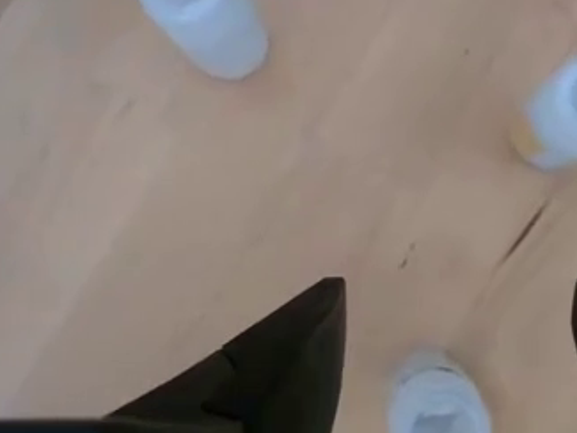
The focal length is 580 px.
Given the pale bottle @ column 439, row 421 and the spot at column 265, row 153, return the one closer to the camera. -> pale bottle @ column 439, row 421
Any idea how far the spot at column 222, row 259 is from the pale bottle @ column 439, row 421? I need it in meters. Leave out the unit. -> 0.114
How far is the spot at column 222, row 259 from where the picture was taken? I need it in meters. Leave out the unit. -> 0.251
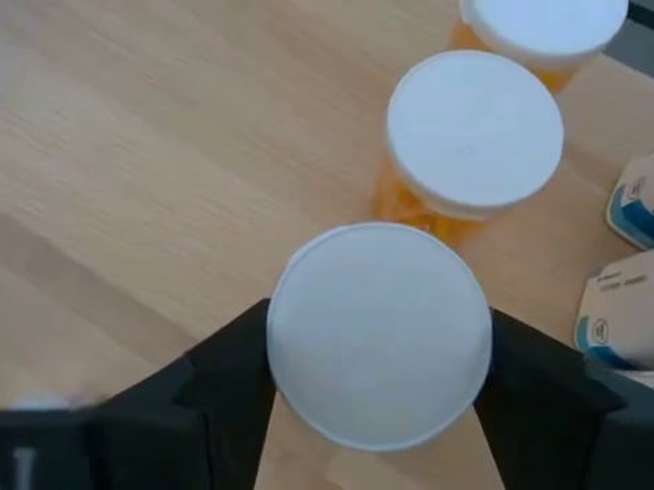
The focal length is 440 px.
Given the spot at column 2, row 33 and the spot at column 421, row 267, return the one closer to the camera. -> spot at column 421, row 267
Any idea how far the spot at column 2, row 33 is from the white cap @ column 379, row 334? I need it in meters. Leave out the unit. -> 0.218
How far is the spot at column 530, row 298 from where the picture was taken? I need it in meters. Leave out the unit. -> 0.167
